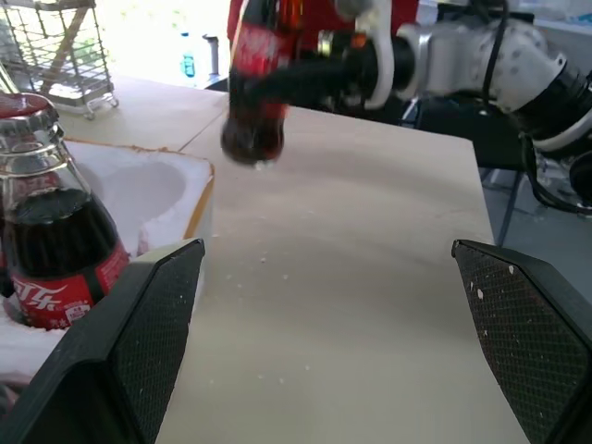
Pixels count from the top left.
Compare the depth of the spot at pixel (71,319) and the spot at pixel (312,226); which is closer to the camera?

The spot at pixel (71,319)

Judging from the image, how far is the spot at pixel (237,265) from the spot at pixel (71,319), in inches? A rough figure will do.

7 inches

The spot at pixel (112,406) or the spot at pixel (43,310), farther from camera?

The spot at pixel (43,310)

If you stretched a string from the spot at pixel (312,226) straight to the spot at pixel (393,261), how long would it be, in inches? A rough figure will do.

4 inches

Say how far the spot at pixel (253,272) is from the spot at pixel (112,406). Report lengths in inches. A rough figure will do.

11 inches

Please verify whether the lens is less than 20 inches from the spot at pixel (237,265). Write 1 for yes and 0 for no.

1

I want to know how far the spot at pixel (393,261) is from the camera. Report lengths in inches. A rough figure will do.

14 inches

